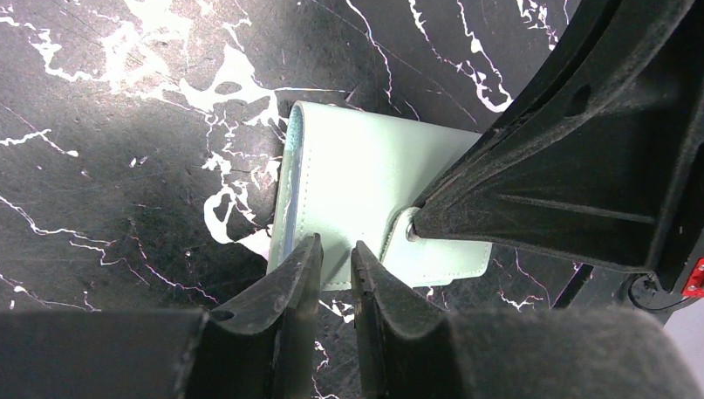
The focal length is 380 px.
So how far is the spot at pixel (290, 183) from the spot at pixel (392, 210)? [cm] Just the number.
4.5

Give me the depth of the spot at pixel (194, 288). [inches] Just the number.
5.7

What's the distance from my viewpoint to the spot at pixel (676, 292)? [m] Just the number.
0.115

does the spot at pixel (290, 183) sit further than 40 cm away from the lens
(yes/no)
no

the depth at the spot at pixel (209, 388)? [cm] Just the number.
4.2

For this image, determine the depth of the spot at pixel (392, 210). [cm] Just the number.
16.2

